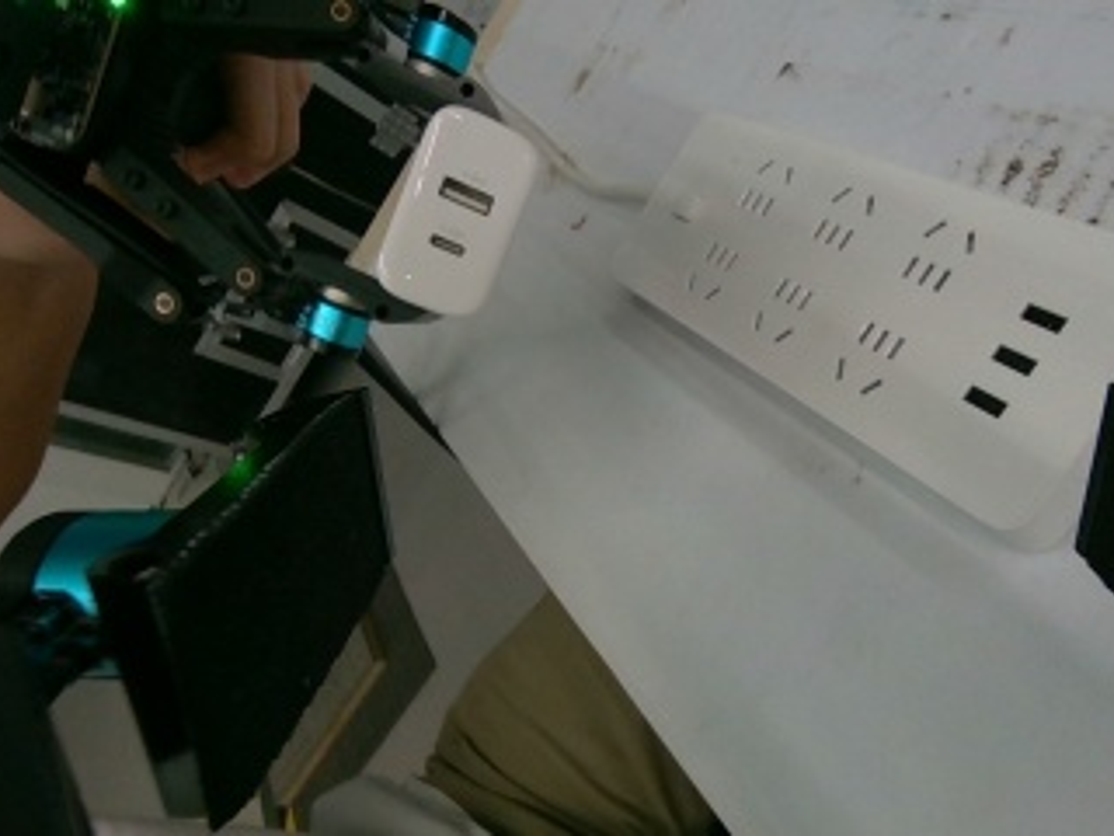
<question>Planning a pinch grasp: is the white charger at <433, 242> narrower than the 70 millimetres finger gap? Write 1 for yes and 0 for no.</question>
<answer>1</answer>
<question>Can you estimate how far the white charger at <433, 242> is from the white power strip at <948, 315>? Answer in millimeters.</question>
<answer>The direct distance between the white power strip at <948, 315> and the white charger at <433, 242> works out to 151 millimetres.</answer>
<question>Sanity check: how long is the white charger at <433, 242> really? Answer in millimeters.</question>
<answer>End to end, the white charger at <433, 242> spans about 47 millimetres.</answer>
